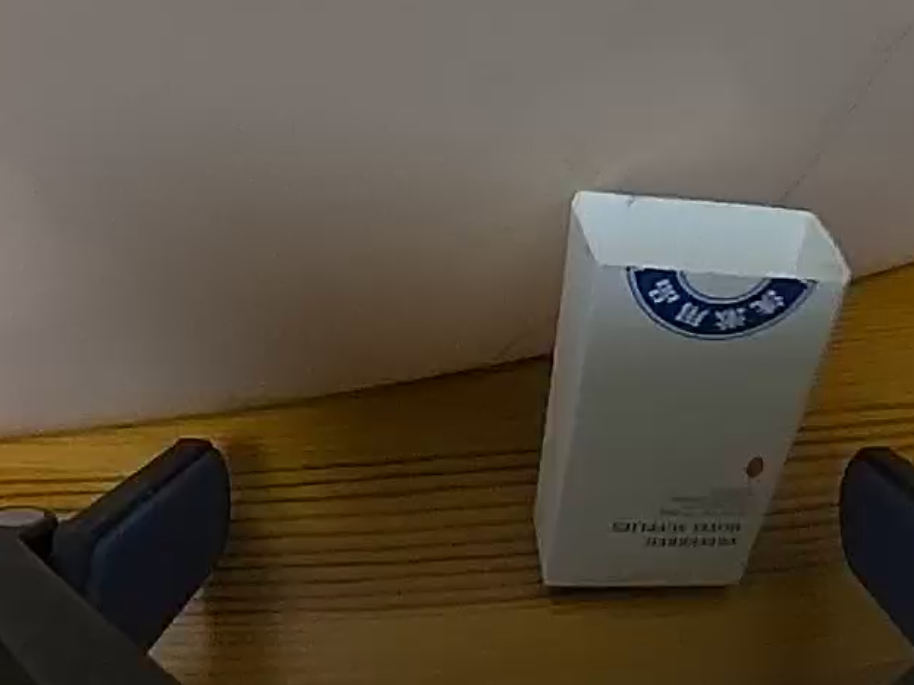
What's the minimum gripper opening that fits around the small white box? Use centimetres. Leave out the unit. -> 3.3
